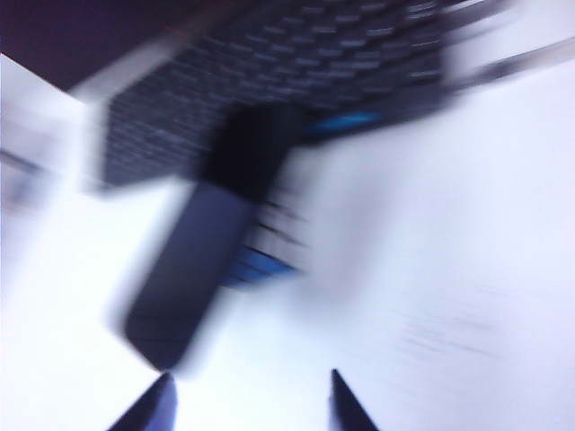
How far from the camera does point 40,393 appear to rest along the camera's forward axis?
41.4cm

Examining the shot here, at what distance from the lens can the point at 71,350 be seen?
1.362ft

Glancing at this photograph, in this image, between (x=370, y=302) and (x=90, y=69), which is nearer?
(x=370, y=302)

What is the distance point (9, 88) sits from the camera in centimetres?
66.2

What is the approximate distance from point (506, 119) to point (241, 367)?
219 millimetres

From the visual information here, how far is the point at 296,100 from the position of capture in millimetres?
306

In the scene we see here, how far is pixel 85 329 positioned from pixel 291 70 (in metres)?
0.33

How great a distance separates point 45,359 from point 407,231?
415 mm

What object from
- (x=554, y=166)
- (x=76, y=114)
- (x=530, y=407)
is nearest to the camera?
(x=530, y=407)

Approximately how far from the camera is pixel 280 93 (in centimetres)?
31.6

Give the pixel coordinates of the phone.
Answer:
(192, 259)

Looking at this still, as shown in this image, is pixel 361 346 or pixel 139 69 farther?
pixel 139 69

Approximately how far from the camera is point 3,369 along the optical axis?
0.49 metres

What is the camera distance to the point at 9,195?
81.5 cm

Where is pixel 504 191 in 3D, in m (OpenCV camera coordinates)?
(0.107, -0.011, 0.208)

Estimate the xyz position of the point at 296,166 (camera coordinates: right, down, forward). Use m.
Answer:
(0.003, -0.037, 0.319)

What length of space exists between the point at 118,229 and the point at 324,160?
285 millimetres

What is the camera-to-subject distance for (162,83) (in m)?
0.43
